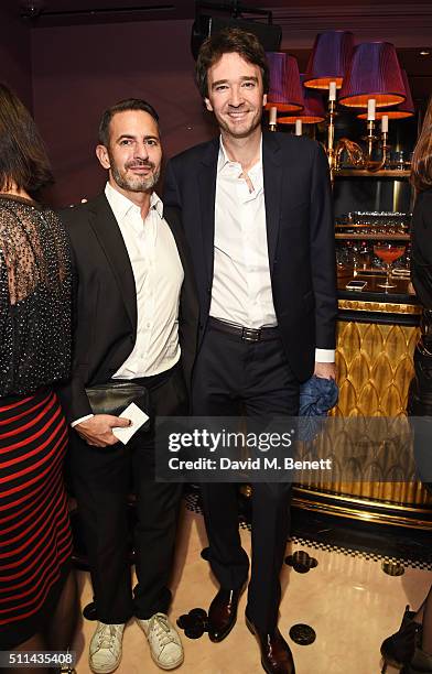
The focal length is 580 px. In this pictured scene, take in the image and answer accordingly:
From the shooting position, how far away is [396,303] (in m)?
2.45

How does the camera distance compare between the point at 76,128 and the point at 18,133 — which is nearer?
the point at 18,133

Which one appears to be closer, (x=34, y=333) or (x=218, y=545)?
(x=34, y=333)

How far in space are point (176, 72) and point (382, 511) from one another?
515 cm

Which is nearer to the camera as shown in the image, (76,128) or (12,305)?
(12,305)

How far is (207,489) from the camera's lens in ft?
7.02

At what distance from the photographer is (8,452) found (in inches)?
51.6

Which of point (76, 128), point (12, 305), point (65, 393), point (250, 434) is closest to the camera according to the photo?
point (12, 305)

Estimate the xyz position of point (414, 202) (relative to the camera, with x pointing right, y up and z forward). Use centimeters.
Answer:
(56, 38, 163)

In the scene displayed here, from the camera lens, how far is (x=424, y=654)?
5.48ft

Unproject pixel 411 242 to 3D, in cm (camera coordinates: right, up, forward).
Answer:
(54, 26, 160)

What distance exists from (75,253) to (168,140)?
4.94m

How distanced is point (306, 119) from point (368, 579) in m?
3.58

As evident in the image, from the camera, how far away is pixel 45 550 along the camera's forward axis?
1.50 m

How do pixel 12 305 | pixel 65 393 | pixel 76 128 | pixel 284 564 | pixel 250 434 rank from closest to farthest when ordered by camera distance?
pixel 12 305 → pixel 65 393 → pixel 250 434 → pixel 284 564 → pixel 76 128

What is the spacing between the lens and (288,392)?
2.02 metres

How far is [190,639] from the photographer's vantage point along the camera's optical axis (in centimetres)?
208

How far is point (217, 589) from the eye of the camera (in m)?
2.37

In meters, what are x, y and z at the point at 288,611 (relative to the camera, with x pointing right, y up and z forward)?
(0.28, -1.06, 2.23)

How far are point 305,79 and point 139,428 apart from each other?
2753 mm

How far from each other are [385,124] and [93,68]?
12.9 feet

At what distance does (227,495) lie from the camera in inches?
85.1

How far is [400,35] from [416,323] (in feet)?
14.4
